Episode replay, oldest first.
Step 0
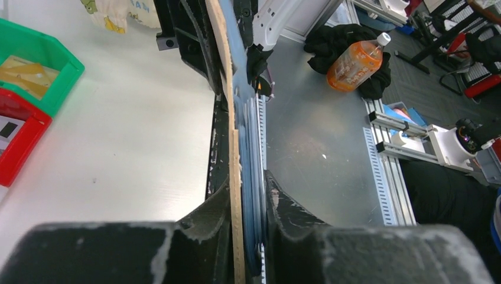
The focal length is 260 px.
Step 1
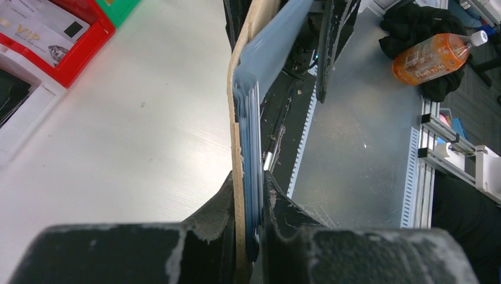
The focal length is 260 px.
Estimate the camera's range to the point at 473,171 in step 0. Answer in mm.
863 mm

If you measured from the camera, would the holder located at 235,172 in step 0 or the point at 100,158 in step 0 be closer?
The holder located at 235,172 in step 0

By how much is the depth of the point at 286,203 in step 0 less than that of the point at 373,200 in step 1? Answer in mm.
522 mm

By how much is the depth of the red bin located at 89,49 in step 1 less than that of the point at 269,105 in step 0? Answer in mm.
300 mm

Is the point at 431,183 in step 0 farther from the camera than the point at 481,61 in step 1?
No

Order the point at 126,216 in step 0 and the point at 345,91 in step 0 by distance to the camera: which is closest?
The point at 126,216 in step 0

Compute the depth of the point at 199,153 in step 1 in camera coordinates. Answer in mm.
449 mm

